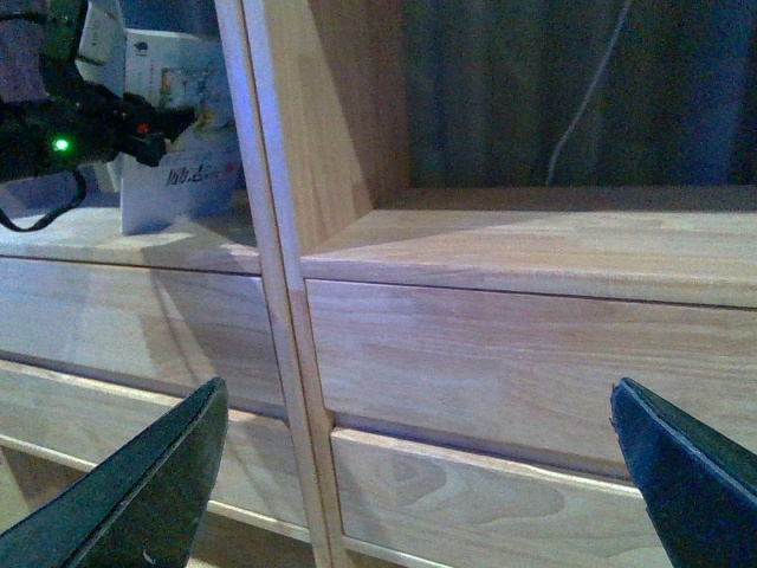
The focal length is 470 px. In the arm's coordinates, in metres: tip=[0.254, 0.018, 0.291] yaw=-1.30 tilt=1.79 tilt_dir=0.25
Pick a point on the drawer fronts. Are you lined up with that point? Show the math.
Drawer fronts: pixel (508, 356)
Where the gripper would land if lowered straight down: below the image
Offset right in the image ≈ 0.078 m
Offset up in the image ≈ 0.226 m
Image right, in the arm's axes = (cos(yaw), sin(yaw)) = (cos(-1.30), sin(-1.30)) = (0.267, -0.964)
Image up, in the arm's axes = (-sin(yaw), cos(yaw)) = (0.964, 0.267)
Move = offset right × image right + offset up × image up = 0.078 × (0.267, -0.964) + 0.226 × (0.964, 0.267) = (0.239, -0.015) m
Goal = tip + move = (0.254, 0.018) + (0.239, -0.015) = (0.493, 0.003) m
Length of the move = √(0.239² + (-0.015)²) = 0.239 m
Lined up (within 0.02 m)? 0.239 ≥ 0.02, so no
